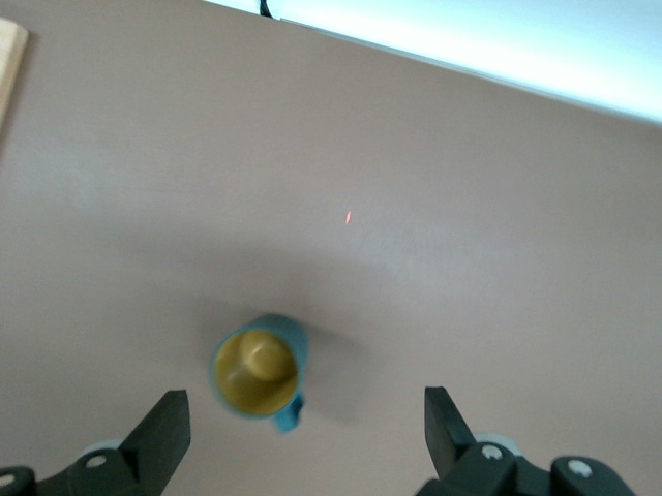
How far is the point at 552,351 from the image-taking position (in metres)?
0.436

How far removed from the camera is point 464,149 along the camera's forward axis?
445 millimetres

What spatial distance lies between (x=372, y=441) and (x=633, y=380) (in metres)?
0.292

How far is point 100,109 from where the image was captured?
461 millimetres

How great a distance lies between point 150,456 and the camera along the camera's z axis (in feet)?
0.387

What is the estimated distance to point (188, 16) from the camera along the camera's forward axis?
0.460 metres

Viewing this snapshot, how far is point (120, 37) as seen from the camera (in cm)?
46.2

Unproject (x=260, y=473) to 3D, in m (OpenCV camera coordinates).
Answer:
(-0.082, 0.251, 0.444)

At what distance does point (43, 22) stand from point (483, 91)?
0.515m

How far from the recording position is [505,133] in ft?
1.454

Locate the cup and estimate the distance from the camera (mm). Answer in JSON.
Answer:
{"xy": [260, 366], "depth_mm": 439}

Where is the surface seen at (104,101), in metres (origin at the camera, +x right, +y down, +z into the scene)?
(-0.266, -0.172, 0.461)

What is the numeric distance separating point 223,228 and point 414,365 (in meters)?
0.261

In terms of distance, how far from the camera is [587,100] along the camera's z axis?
44.2 centimetres

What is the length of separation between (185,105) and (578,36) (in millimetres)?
423
